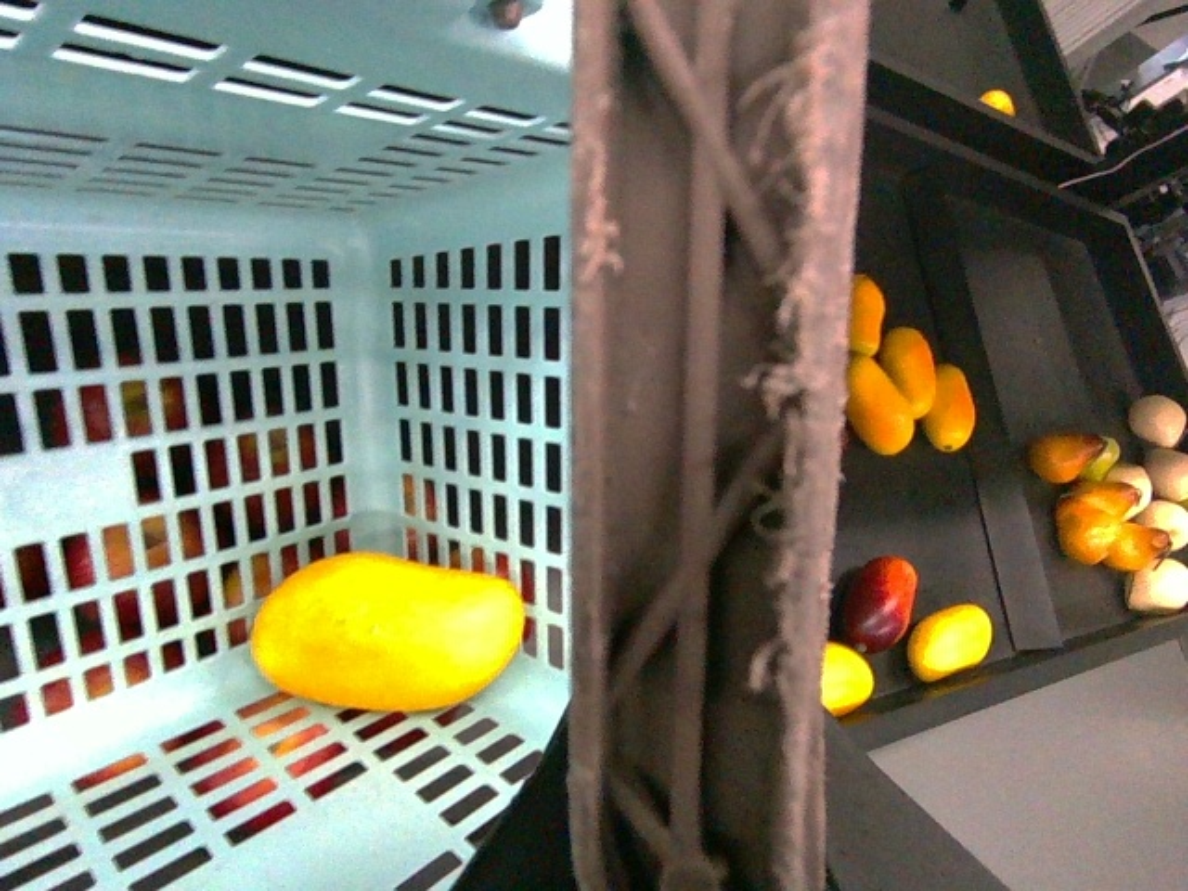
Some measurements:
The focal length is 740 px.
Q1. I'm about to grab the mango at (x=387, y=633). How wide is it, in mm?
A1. 62 mm

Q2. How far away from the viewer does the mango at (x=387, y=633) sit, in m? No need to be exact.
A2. 0.29 m

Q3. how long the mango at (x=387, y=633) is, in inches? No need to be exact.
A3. 4 in

